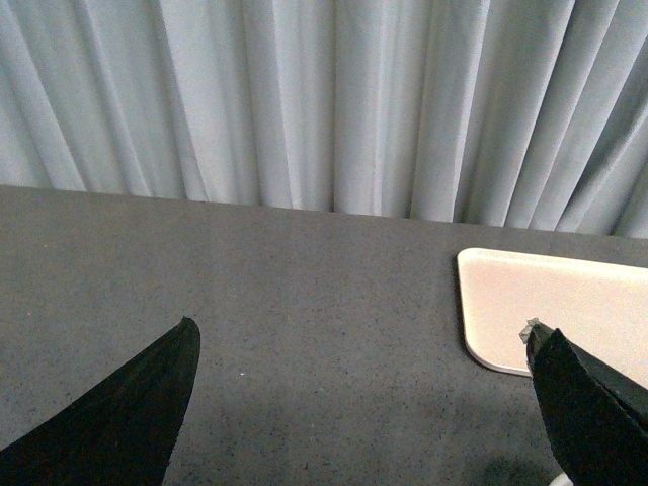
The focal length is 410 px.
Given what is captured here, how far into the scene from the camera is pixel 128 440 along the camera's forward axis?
71 mm

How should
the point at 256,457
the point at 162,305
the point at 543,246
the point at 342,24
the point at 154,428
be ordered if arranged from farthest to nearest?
the point at 543,246 > the point at 342,24 > the point at 162,305 > the point at 256,457 > the point at 154,428

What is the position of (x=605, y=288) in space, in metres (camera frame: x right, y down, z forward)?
(0.371, 0.051, 0.526)

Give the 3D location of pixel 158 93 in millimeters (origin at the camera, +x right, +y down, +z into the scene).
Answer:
(-270, -254, 656)

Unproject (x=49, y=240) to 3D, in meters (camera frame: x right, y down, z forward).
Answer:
(-0.423, -0.013, 0.617)

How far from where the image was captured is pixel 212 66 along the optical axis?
0.62m

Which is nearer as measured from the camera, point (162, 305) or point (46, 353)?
point (46, 353)

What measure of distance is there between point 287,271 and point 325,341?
146 mm

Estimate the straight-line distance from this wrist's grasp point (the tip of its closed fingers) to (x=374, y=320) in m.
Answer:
0.37

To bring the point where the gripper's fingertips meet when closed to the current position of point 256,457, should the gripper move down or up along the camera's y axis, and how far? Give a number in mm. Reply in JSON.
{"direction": "down", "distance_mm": 142}

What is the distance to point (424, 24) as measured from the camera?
1.841 feet

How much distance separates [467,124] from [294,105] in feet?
0.87

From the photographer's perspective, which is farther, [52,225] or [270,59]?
[52,225]

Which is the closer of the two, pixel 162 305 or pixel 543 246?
pixel 162 305

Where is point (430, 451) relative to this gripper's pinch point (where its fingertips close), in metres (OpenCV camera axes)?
(0.077, 0.141, 0.222)

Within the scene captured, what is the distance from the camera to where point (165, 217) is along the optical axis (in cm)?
69.9

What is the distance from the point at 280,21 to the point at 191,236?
1.110 ft

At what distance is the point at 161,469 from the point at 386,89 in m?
0.60

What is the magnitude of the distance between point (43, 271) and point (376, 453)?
19.44 inches

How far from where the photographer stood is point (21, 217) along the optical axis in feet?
2.25

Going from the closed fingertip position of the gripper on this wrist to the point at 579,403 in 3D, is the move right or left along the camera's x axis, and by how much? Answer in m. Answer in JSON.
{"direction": "right", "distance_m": 0.043}

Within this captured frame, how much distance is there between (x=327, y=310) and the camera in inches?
18.79

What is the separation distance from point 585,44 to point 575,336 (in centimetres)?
35.6

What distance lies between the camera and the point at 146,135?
0.71 m

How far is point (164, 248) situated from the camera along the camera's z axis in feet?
1.97

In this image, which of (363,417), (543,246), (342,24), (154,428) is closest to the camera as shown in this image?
(154,428)

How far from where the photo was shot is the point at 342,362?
1.327 ft
